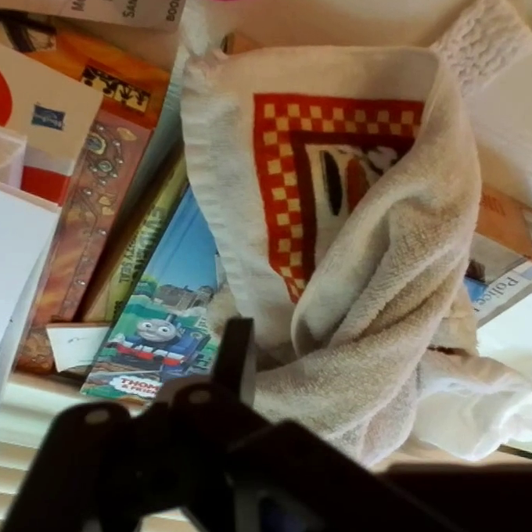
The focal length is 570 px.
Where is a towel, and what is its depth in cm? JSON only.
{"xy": [332, 148], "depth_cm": 27.6}
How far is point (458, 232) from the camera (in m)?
0.255
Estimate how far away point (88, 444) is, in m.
0.099
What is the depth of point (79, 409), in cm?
10.7
